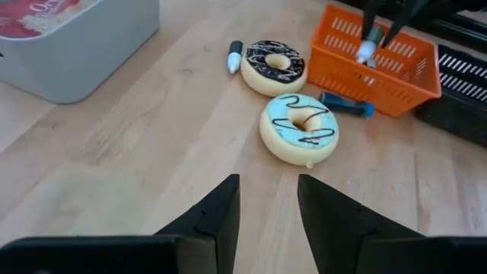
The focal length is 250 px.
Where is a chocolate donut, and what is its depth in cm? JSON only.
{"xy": [273, 65], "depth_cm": 30.9}
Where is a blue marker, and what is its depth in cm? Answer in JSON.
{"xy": [346, 104], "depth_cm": 29.4}
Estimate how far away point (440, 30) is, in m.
0.45
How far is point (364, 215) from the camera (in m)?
0.07
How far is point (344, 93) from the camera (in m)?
0.32
